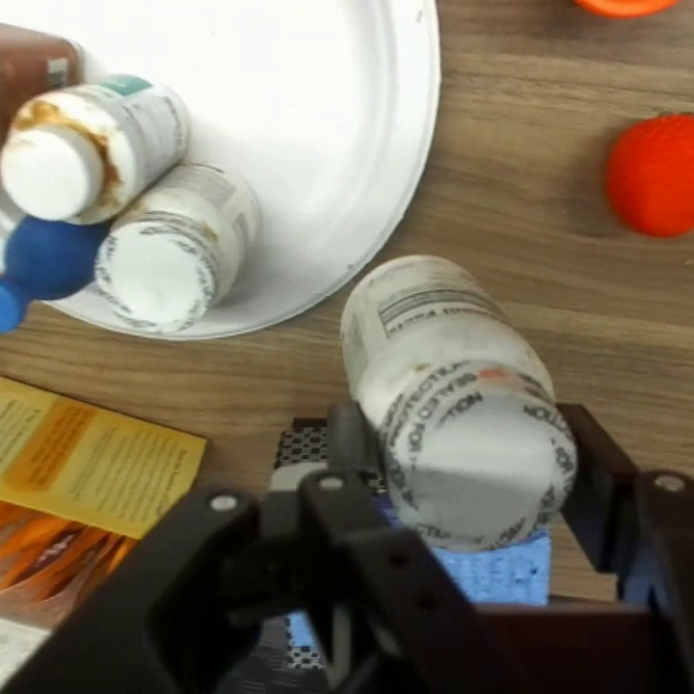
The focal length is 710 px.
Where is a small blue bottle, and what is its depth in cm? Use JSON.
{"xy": [47, 257], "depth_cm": 23.2}
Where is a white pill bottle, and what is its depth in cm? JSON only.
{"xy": [438, 323], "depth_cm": 16.3}
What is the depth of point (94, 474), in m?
0.31
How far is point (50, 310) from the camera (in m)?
0.34
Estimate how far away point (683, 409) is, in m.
0.34
